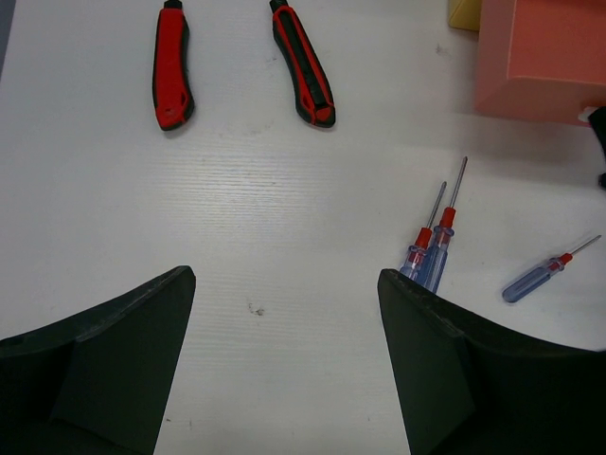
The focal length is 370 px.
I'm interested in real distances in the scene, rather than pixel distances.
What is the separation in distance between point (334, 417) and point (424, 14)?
450mm

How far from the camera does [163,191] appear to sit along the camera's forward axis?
0.375 metres

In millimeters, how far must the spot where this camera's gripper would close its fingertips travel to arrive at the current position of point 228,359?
233

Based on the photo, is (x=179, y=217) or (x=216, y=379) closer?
(x=216, y=379)

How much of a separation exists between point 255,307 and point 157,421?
245mm

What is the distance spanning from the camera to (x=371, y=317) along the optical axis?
1.190 feet

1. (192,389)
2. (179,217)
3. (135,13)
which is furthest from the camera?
(135,13)

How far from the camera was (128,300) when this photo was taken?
104 millimetres

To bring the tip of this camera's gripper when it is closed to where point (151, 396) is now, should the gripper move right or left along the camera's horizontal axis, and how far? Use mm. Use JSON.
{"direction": "left", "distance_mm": 38}

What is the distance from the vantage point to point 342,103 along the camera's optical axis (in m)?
0.402

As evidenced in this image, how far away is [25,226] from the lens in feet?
1.190

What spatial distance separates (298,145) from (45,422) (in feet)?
1.156

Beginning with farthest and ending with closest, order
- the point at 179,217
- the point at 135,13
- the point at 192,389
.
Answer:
the point at 135,13 > the point at 179,217 > the point at 192,389

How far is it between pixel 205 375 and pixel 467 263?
0.921 feet

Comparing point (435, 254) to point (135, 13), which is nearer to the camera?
point (435, 254)

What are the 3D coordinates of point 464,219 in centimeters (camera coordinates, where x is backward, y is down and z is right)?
(-38.5, -1.5, 17.3)

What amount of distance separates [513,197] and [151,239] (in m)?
0.380

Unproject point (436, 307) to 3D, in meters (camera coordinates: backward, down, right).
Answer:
(-0.100, 0.020, 0.037)

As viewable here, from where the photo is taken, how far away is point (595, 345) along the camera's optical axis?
36.9 cm

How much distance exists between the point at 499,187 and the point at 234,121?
292mm

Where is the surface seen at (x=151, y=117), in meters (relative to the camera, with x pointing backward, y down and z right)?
(-0.389, -0.123, -0.157)

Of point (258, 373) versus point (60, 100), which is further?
point (60, 100)

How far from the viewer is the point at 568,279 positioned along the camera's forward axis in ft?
1.244

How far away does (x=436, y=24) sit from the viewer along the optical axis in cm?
42.6

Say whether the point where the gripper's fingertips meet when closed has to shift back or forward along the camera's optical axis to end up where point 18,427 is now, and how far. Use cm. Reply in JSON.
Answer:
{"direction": "back", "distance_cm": 8.8}

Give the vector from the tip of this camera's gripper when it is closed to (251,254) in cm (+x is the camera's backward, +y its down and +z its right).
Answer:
(-21.9, 0.4, -4.2)

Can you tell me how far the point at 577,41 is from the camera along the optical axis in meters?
0.332
